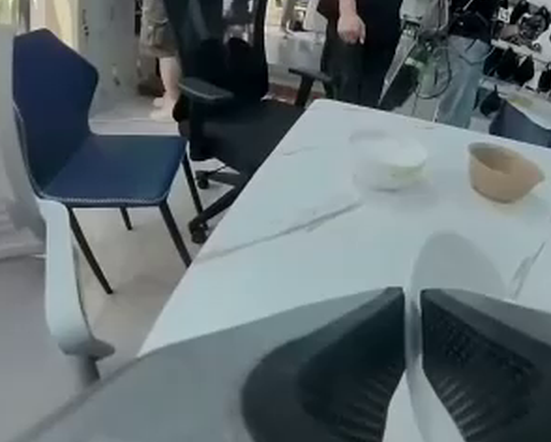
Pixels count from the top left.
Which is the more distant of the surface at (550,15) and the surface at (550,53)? The surface at (550,53)
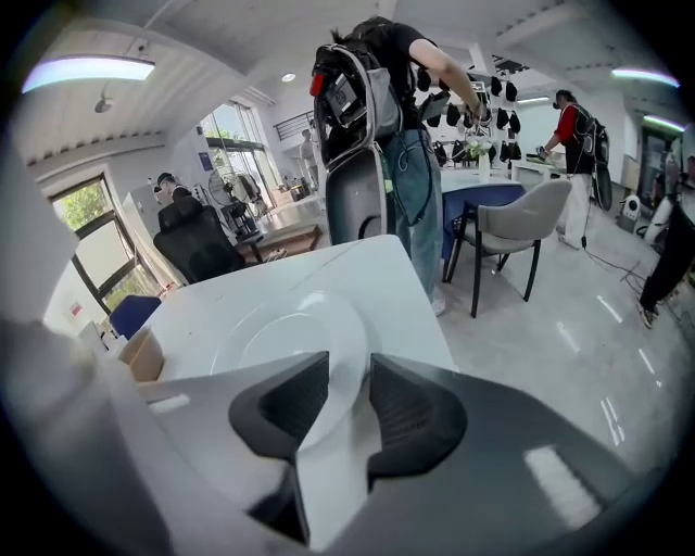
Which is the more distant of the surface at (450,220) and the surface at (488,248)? The surface at (450,220)
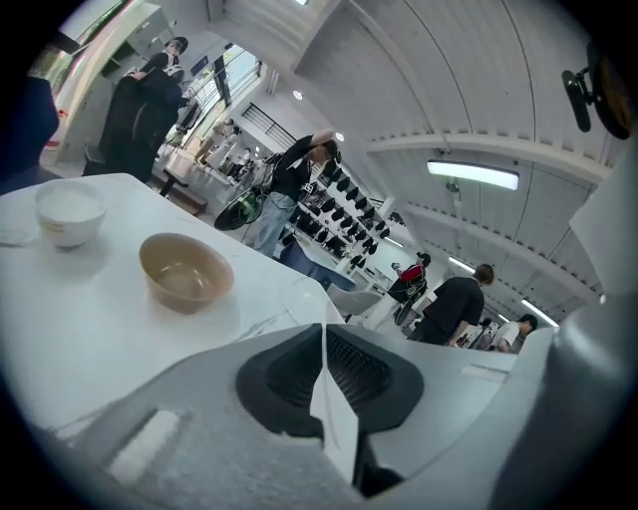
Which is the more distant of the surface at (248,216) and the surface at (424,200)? The surface at (424,200)
